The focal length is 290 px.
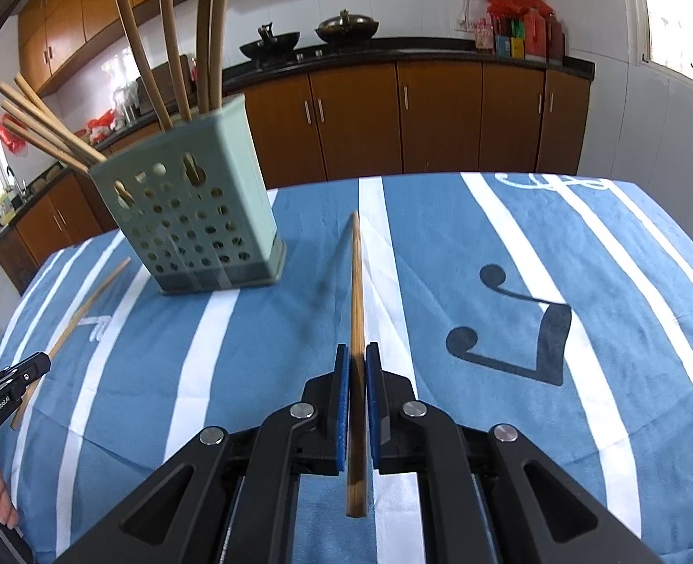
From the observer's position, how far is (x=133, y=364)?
0.623 feet

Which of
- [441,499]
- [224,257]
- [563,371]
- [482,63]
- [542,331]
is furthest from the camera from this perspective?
[482,63]

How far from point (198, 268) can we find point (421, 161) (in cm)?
133.4

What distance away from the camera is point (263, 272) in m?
0.229

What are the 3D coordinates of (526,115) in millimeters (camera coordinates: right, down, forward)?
(904, -844, 1103)

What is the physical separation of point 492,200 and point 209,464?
33.1 cm

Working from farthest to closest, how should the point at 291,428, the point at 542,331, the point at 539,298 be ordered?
the point at 539,298
the point at 542,331
the point at 291,428

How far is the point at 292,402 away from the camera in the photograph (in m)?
0.160

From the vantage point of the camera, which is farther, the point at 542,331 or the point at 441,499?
the point at 542,331

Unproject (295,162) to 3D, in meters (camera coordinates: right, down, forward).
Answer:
(-0.245, -0.561, 1.289)

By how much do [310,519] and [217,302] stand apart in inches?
7.05

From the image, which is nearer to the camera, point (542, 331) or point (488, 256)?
point (542, 331)

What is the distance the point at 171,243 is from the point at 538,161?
68.53 inches

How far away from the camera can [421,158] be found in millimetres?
1310

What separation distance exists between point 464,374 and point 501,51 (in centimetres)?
191.3

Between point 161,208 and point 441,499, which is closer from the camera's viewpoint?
point 441,499

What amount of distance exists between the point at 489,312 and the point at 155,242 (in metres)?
0.261

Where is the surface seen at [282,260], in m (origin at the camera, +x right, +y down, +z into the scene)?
(-0.055, -0.019, 0.251)

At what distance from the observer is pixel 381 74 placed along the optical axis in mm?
1014

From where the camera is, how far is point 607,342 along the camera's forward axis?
145mm

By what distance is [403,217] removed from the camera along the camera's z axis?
10.99 inches

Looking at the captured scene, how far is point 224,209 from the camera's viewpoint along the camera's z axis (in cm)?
18.6

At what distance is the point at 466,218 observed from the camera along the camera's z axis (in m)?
0.266
